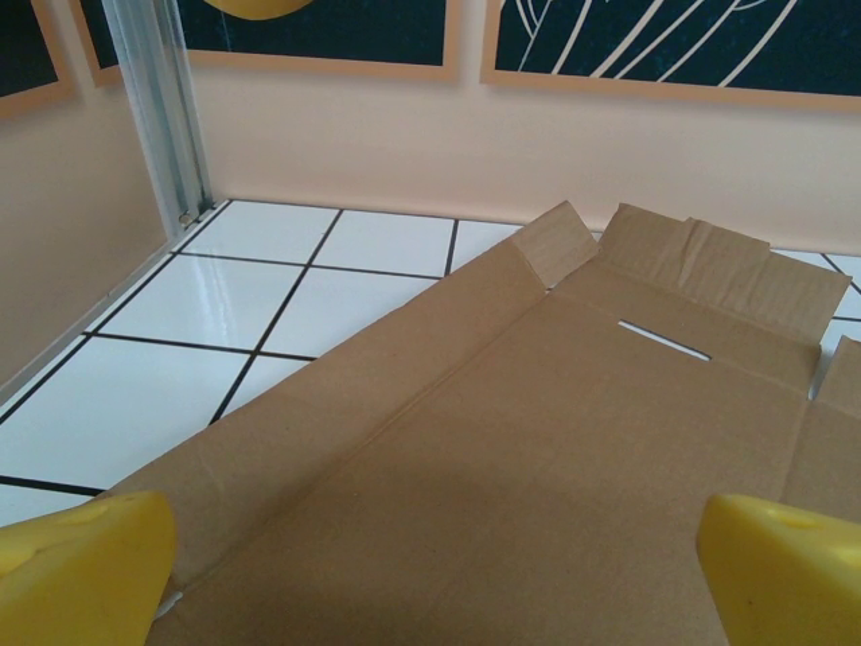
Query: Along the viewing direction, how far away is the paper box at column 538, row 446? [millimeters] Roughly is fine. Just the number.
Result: 254
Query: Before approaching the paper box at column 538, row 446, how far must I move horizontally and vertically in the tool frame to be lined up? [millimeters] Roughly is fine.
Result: 51 to the right and 92 down
